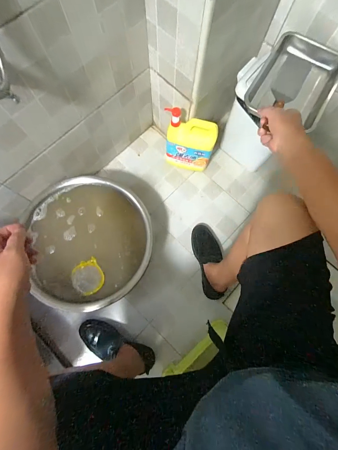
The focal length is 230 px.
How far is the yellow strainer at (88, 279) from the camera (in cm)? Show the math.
Edges: (79, 263), (96, 293)
Physical size ~ 11.6 cm
Size in pixels = sqrt((96 - 79)**2 + (293 - 263)**2) = 34 px
Depth = focal length * physical size / size in pixels = 230 * 11.6 / 34 = 78.5 cm
